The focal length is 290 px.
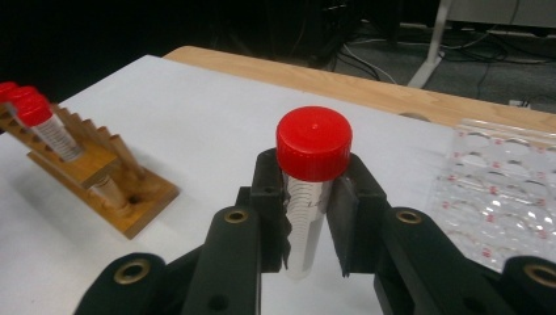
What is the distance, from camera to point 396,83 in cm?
150.5

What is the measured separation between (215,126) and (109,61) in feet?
3.517

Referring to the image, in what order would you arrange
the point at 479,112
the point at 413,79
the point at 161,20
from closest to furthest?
the point at 479,112 < the point at 161,20 < the point at 413,79

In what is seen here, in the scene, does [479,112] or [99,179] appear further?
[479,112]

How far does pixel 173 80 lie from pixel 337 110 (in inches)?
12.07

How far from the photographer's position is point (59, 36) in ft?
3.336

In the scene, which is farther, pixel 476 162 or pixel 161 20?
pixel 161 20

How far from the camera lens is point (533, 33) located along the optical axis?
1.580 m

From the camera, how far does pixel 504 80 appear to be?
137.5cm

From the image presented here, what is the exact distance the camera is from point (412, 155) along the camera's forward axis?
303mm

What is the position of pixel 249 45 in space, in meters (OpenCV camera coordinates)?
(-0.158, -0.638, 1.627)

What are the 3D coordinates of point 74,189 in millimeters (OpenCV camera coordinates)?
(-230, 37, 319)

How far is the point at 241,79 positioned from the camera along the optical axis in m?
0.476

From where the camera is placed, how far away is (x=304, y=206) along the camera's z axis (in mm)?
79

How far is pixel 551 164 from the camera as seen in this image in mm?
190

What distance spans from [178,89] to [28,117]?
0.283 metres

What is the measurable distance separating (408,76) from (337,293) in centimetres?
156.2
